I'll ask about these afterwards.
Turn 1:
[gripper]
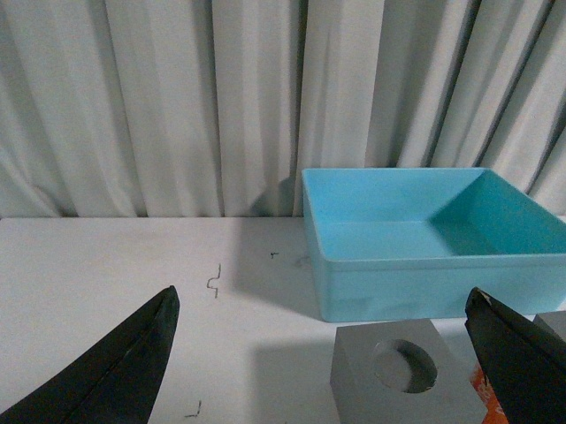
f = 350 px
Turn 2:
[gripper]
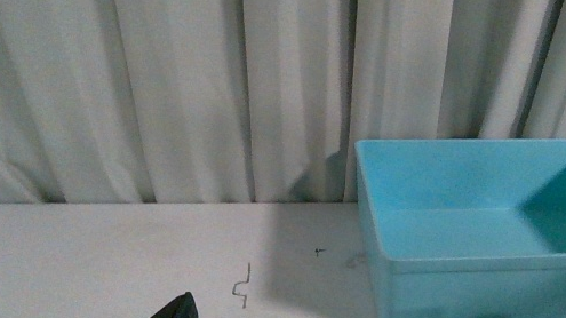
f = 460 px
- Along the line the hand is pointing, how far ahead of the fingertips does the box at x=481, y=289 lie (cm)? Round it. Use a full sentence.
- The gripper's remaining advance to be level with the box at x=481, y=289 is 22 cm.
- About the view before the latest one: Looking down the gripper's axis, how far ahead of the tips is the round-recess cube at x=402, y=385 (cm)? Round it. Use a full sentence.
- The axial distance from the jaws to the round-recess cube at x=402, y=385 is 10 cm.
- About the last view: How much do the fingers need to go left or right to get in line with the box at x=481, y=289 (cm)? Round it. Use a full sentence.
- The left/right gap between the gripper fingers and the box at x=481, y=289 measures 12 cm to the right.
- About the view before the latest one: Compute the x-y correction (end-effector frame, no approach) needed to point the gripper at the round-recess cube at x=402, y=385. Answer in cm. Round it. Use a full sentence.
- Lining up the fingers on the round-recess cube at x=402, y=385 means moving them 9 cm to the right and 19 cm down.
